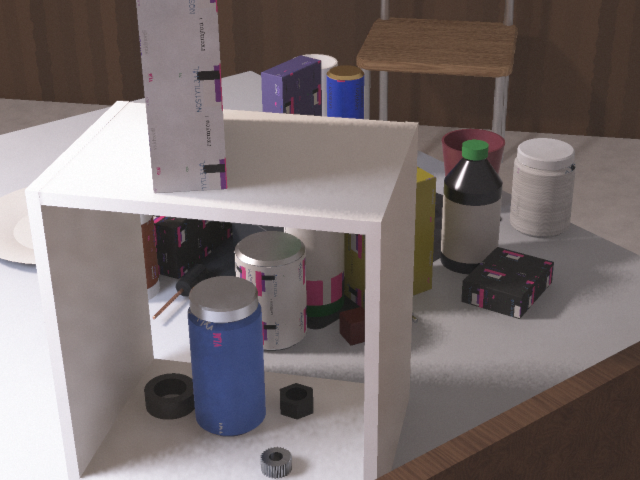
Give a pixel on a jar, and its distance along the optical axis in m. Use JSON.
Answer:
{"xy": [542, 187], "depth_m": 1.378}

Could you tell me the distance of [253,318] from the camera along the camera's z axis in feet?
3.299

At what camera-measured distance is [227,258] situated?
1.378 metres

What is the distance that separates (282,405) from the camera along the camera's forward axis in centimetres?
107.6

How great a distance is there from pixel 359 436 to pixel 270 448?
8.9 centimetres

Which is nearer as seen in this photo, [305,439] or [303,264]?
[305,439]

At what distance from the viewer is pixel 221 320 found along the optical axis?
3.246 feet

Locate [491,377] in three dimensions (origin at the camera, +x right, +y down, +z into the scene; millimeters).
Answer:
(176, 141, 1152)

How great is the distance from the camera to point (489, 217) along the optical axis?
130.6cm

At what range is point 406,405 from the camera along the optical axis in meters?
1.103

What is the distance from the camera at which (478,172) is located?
128.9 cm

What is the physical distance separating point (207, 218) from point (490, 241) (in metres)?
0.555

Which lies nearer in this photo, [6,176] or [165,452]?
[165,452]

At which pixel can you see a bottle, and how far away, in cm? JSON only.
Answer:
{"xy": [470, 210], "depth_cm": 129.7}

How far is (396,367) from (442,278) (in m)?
0.354

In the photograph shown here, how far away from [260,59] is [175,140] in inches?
123.53

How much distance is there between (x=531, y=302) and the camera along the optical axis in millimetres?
1270

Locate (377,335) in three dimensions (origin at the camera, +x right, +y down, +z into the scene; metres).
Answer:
(0.044, 0.073, 0.864)

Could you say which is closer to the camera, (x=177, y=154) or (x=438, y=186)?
(x=177, y=154)
